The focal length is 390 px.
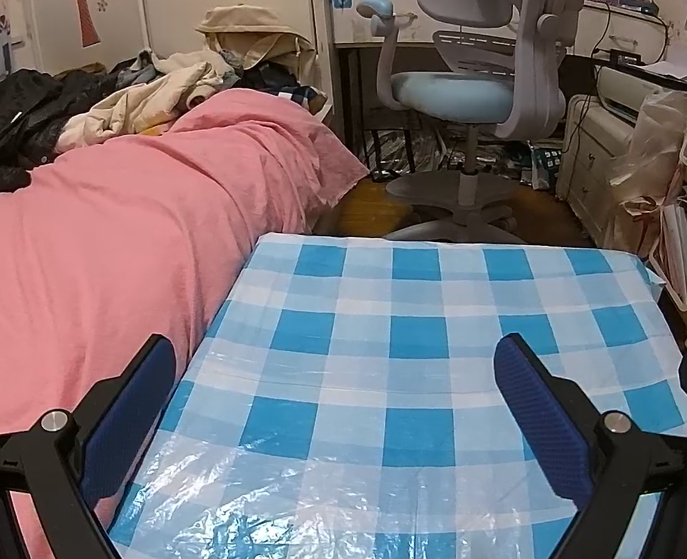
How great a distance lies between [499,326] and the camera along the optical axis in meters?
0.382

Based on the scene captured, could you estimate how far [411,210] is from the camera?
4.438 feet

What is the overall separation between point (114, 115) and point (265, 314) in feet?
2.198

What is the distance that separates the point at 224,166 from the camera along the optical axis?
58.4cm

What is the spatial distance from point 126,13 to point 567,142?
171.6 centimetres

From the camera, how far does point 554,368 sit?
33.3 centimetres

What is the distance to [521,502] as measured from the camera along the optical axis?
24.0cm

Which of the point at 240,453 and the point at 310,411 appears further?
the point at 310,411

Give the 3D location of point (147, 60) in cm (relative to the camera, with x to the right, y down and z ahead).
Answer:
(-63.0, -68.0, 100.5)

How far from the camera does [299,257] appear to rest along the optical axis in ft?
1.585

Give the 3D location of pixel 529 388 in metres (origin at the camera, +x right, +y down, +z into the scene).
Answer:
(0.046, 0.029, 0.089)

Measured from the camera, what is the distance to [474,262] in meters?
0.460

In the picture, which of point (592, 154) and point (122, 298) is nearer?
point (122, 298)

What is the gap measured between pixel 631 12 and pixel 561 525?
1498 mm

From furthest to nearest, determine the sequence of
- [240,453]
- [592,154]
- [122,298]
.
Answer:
[592,154]
[122,298]
[240,453]

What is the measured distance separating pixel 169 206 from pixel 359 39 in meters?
0.968

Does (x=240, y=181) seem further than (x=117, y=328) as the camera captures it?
Yes

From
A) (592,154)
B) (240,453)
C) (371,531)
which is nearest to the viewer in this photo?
(371,531)

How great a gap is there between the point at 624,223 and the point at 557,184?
1.658ft

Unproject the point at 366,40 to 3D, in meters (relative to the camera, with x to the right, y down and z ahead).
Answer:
(0.081, -0.767, 1.107)

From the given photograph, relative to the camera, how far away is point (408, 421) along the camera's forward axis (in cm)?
31.1

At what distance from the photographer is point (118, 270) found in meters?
0.384

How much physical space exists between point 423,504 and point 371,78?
5.850 ft
